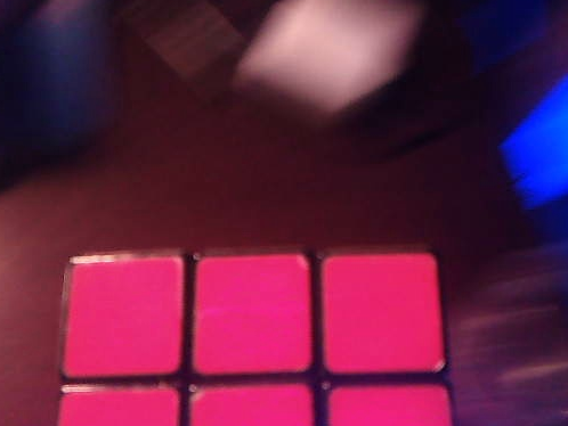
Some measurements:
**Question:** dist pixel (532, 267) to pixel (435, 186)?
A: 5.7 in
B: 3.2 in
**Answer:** B

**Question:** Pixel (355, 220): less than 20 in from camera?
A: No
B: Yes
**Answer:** B

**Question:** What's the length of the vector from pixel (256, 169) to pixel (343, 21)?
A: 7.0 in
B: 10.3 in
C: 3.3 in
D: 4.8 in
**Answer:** D

